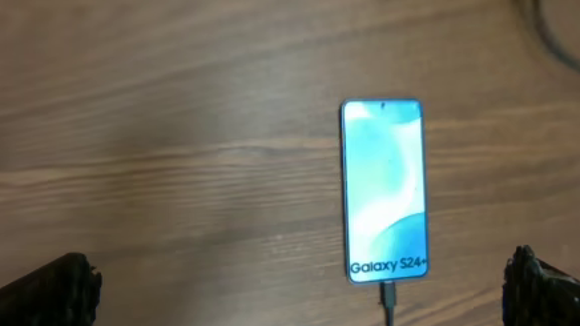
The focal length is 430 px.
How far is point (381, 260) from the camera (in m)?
0.37
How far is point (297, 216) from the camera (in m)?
0.37
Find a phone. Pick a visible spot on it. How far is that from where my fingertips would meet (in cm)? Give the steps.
Where the fingertips would meet: pixel (299, 276), depth ≈ 9.5 cm
Phone: pixel (381, 121), depth ≈ 37.9 cm
Ahead = object depth - fingertip depth = 37.9 - 9.5 = 28.4 cm
Right of the fingertips ≈ 6.8 cm
Down from the fingertips ≈ -3.5 cm
Distance = √(ahead² + right² + down²) = √(28.4² + 6.8² + (-3.5)²) = 29.4 cm
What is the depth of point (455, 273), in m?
0.40
